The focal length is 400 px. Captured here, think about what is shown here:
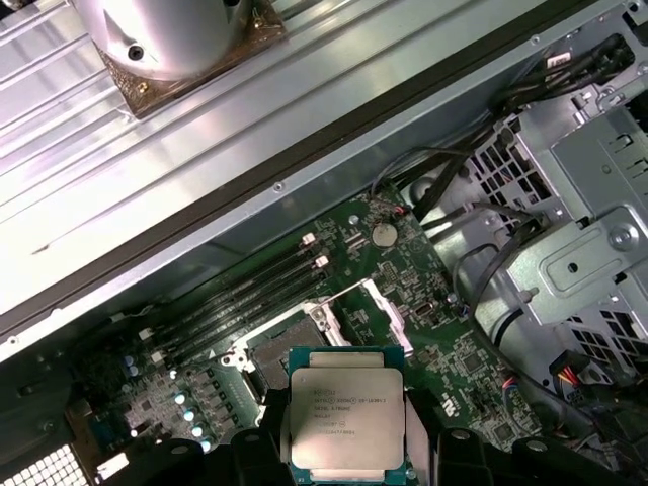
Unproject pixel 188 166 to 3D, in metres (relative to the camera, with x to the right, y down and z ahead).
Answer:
(-0.123, -0.075, 0.365)

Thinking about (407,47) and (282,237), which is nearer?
(282,237)

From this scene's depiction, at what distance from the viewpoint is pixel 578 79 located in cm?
22.9

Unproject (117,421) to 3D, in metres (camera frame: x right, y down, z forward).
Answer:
(-0.165, 0.139, 0.318)

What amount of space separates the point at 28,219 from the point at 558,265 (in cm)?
43.5

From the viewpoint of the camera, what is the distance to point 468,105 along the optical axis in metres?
0.26

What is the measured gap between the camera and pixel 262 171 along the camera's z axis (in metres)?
0.18

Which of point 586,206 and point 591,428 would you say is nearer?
point 586,206

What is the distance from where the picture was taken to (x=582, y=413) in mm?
292

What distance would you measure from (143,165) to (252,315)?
6.92 inches

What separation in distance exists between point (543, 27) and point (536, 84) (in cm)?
6.5

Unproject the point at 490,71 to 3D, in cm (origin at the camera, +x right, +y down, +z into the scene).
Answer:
(7.8, -8.2, 18.5)

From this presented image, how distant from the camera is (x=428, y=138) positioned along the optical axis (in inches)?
11.13

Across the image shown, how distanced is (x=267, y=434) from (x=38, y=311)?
0.13 metres

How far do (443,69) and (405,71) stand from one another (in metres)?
0.20

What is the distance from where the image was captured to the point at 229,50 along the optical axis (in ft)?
1.18

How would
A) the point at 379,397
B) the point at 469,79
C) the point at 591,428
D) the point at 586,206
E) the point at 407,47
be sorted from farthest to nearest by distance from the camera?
1. the point at 407,47
2. the point at 591,428
3. the point at 586,206
4. the point at 469,79
5. the point at 379,397

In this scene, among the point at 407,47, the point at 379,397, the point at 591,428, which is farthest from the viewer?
the point at 407,47

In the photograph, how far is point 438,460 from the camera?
0.10m

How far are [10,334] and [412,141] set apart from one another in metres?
0.24

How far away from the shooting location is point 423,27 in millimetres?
367

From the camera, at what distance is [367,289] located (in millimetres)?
323

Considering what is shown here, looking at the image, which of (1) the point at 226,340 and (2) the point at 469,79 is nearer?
(2) the point at 469,79
